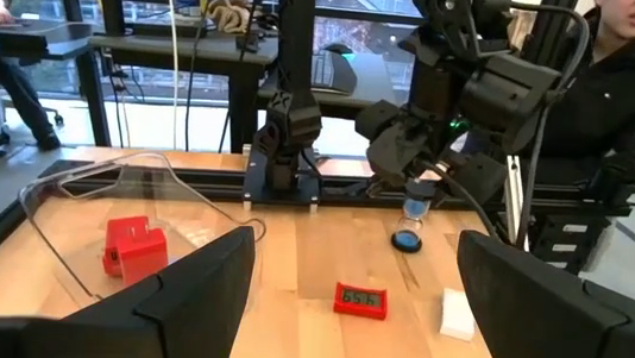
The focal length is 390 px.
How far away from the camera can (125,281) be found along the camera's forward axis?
405 mm

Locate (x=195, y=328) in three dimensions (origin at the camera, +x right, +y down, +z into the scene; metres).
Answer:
(-0.022, 0.027, 0.070)

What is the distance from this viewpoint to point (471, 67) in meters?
0.36

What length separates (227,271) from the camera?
0.09 meters

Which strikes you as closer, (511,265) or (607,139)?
(511,265)

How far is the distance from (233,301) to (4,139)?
9.594 ft

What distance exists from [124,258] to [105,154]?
0.41 m

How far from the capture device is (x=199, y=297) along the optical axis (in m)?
0.07

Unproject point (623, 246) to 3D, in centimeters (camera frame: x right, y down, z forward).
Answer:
(165.6, 36.7, 205.8)

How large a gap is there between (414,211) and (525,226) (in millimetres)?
189

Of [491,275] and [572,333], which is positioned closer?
[572,333]

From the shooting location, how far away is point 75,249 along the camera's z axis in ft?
1.64

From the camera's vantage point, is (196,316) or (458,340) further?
(458,340)

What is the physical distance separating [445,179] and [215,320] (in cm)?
37.2

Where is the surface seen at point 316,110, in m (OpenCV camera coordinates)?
(-0.001, -0.102, 0.573)

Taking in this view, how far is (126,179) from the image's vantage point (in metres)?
0.64

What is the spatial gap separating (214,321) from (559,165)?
0.90 metres

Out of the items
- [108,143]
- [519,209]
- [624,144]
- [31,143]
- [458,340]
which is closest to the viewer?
[458,340]

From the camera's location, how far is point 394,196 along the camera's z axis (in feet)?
2.17

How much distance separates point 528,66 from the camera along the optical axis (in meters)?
0.34

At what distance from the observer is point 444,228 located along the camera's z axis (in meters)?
0.62

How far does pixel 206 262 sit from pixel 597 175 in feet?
2.74

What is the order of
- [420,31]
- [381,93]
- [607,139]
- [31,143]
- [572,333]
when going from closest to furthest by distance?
1. [572,333]
2. [420,31]
3. [607,139]
4. [381,93]
5. [31,143]
